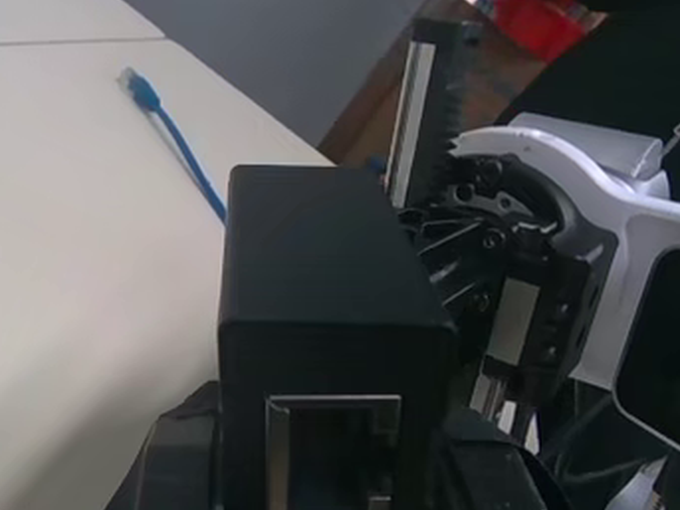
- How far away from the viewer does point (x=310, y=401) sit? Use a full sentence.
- Measured from the camera, point (x=310, y=401) is 7.1 cm away.
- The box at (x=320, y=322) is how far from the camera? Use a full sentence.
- From the viewpoint of this photo, the box at (x=320, y=322) is 6.9 cm away.
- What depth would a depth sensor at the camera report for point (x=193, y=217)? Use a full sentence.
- Measured from the camera, point (x=193, y=217) is 41.5 cm away.
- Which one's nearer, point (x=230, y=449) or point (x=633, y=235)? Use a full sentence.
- Between point (x=230, y=449) and point (x=633, y=235), the one more in the foreground is point (x=230, y=449).
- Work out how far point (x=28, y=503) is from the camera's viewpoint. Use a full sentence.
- The distance from the camera to point (x=28, y=503) is 20.0 cm.
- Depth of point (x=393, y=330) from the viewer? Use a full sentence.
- The picture puts point (x=393, y=330) at a depth of 7.0 cm.
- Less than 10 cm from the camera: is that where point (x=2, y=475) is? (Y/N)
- N.
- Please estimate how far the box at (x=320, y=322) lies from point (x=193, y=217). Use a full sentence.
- The estimated distance from point (x=193, y=217) to the box at (x=320, y=322) is 35.5 cm.
